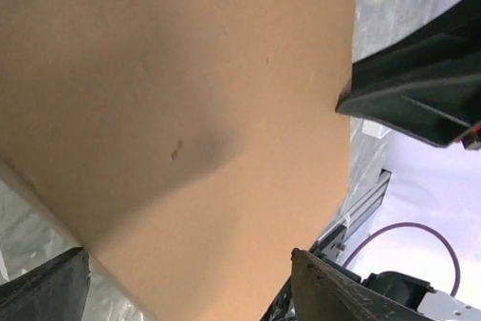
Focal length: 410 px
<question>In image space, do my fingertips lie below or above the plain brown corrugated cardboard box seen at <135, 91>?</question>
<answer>below</answer>
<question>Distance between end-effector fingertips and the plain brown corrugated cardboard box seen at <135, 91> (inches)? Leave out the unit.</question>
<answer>2.4</answer>
